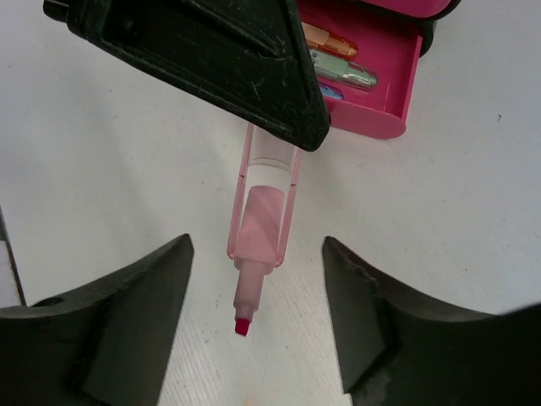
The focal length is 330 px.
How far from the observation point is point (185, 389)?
0.933 feet

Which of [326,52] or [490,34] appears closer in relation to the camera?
[326,52]

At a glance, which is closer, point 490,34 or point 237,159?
point 237,159

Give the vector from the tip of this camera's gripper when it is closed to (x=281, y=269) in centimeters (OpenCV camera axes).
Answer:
(1.6, 4.2, 16.9)

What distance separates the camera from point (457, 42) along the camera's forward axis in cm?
40.8

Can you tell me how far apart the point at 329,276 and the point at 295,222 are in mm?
198

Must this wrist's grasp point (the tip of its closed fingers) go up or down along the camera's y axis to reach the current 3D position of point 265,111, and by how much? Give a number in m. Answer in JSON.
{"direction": "up", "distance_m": 0.051}

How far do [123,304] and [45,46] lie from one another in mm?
434

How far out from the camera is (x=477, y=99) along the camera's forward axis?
385 millimetres

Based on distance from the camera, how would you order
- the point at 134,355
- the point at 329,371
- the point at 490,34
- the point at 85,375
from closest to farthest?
the point at 85,375 < the point at 134,355 < the point at 329,371 < the point at 490,34

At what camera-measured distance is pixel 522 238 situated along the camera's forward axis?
1.106 feet

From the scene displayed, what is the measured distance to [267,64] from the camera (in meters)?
0.111

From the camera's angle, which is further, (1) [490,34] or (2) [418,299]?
(1) [490,34]

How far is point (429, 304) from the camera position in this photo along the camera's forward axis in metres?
0.076

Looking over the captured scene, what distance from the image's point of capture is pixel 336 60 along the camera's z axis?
36.2cm

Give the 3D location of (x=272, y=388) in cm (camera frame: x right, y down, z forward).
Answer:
(0.2, 15.8, 28.8)

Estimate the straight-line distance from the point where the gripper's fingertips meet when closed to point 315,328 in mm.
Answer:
187

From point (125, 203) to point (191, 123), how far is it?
110 mm

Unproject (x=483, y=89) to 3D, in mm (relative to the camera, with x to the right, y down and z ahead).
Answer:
(253, -141, 389)

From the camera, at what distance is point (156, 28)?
0.343 ft

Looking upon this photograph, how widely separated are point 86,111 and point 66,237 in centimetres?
14.1

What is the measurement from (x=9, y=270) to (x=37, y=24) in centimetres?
29.1

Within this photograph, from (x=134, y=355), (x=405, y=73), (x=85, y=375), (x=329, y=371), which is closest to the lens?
(x=85, y=375)

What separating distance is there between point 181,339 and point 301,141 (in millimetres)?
243

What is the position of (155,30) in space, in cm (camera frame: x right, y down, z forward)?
(-3.7, -5.7, 10.5)

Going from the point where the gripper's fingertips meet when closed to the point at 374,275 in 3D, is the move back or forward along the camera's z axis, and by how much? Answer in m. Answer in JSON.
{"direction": "back", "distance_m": 0.050}

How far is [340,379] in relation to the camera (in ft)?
0.957
